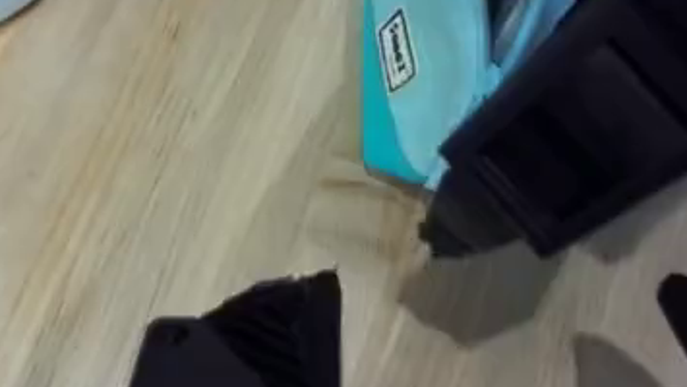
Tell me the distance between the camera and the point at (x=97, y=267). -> 32 cm
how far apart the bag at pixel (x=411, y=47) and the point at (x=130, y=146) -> 14 cm
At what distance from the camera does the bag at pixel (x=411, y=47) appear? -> 29 cm
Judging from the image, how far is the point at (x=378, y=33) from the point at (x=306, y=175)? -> 7 cm
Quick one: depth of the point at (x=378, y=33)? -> 32 cm
